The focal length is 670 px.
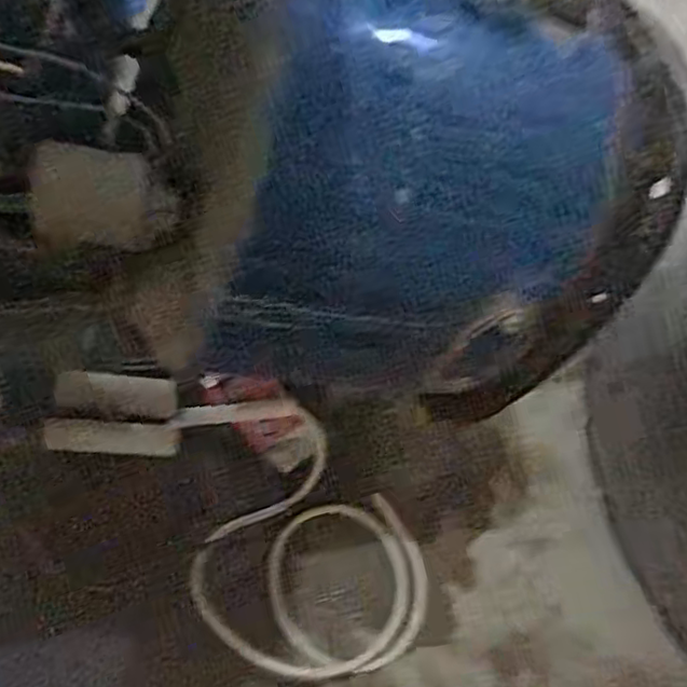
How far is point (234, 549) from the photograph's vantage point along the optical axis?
2.201 ft

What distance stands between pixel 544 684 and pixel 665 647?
0.457 feet

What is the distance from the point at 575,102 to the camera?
46.9 cm

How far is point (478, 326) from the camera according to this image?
19.13 inches

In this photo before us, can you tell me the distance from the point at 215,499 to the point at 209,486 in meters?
0.01

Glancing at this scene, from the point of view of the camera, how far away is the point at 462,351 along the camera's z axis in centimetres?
49.7

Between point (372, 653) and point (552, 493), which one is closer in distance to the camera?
point (372, 653)

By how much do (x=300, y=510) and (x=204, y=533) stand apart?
4.21 inches

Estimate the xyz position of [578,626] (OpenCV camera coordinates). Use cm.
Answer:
(24.9, 30.3, 72.3)

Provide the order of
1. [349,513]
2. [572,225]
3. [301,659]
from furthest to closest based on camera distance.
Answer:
[349,513] > [301,659] > [572,225]

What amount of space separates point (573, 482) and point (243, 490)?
1.248ft

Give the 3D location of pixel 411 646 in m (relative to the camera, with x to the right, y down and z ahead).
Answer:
(0.070, 0.316, 0.681)

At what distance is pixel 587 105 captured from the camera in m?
0.47

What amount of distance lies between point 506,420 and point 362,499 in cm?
20.3

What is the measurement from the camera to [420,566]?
719 mm

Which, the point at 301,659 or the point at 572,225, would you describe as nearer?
the point at 572,225

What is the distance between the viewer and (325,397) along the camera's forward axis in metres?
0.74

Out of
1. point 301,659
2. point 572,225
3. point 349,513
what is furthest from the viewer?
point 349,513

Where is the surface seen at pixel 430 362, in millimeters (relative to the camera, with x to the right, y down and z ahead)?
(62, 16, 501)

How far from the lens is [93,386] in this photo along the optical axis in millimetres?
674

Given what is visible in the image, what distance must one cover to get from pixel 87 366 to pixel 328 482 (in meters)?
0.29

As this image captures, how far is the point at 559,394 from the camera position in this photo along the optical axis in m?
0.84

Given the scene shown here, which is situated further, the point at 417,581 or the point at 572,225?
the point at 417,581
